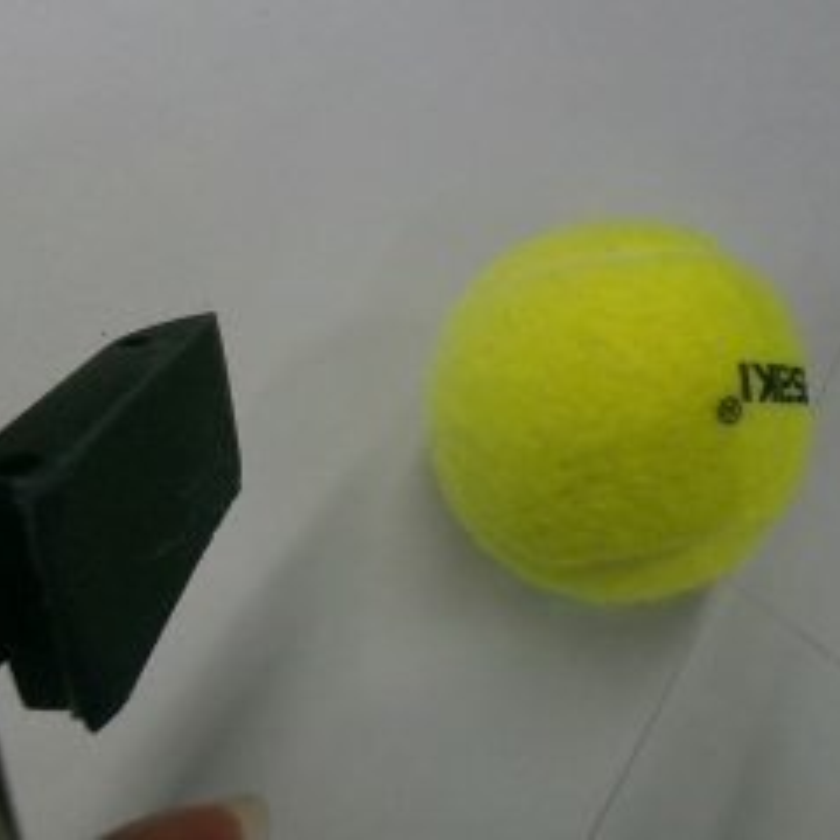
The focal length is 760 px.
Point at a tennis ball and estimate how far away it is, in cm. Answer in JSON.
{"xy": [617, 414], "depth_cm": 10.6}
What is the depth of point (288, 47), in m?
0.194
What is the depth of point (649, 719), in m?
0.152
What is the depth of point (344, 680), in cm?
14.1
